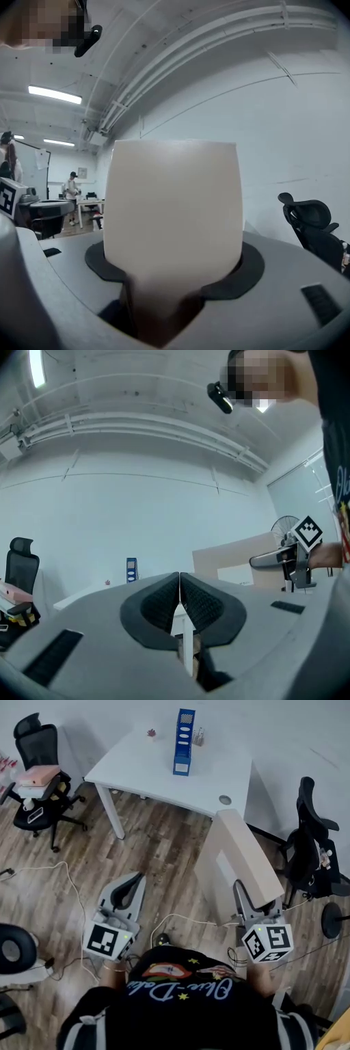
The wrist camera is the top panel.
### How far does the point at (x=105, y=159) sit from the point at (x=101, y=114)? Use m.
around 1.667 m

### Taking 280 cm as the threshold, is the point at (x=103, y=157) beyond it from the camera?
yes

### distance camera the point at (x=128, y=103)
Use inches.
around 65.7 in

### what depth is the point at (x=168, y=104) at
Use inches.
around 60.7 in

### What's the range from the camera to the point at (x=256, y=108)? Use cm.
around 77.5 cm

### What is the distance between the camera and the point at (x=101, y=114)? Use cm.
around 235.6 cm

